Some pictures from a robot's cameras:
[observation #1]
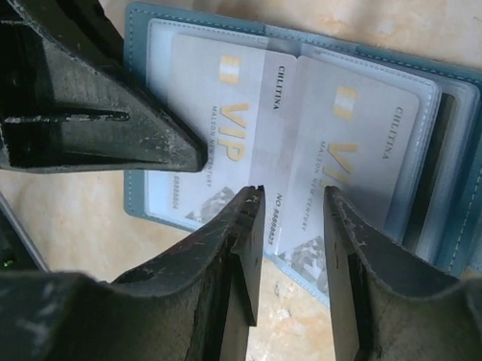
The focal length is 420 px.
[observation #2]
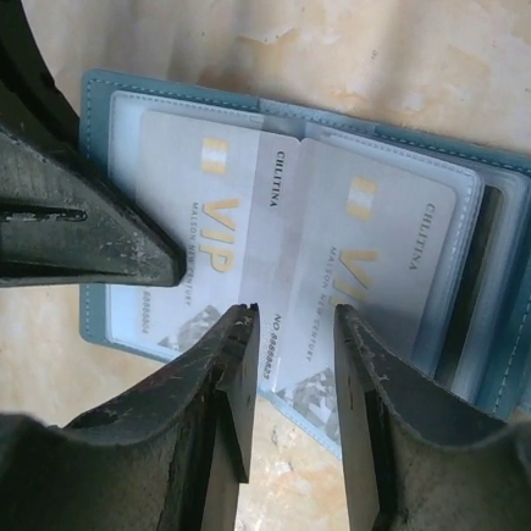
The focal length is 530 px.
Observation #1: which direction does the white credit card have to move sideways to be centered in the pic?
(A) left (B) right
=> (A)
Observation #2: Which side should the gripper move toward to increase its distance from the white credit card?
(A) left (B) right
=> (A)
